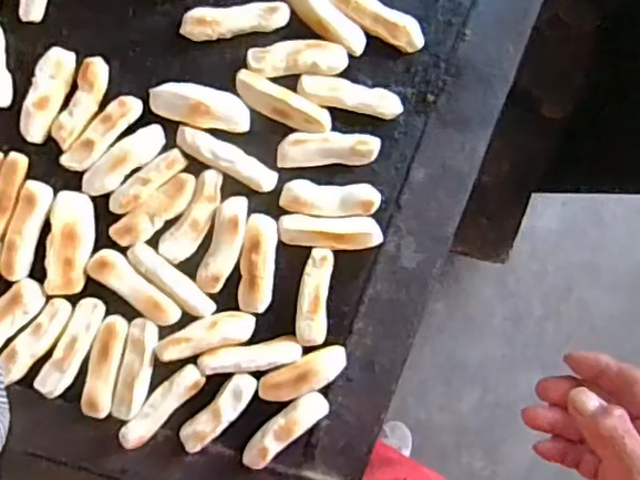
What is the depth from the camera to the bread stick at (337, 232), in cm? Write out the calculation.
Opposite edges: (278, 231), (383, 234)
Actual size parallel to the image plane ≈ 7.5 cm
Apparent size = √((383 - 278)² + (234 - 231)²) = 105 px
Focal length ≈ 650 px
Depth = focal length · actual size / apparent size = 650 · 7.5 / 105 = 46.4 cm
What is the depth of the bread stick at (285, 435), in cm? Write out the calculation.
Opposite edges: (243, 464), (323, 395)
Actual size parallel to the image plane ≈ 7.7 cm
Apparent size = √((323 - 243)² + (464 - 395)²) = 106 px
Depth = focal length · actual size / apparent size = 650 · 7.7 / 106 = 47.2 cm
